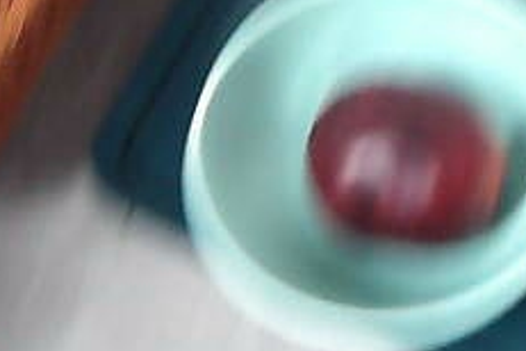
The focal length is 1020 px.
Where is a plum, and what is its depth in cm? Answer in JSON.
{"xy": [406, 162], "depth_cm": 29.5}
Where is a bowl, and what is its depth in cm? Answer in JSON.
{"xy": [242, 215], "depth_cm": 32.2}
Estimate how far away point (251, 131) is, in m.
0.332
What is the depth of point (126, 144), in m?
0.381
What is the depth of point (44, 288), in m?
0.375
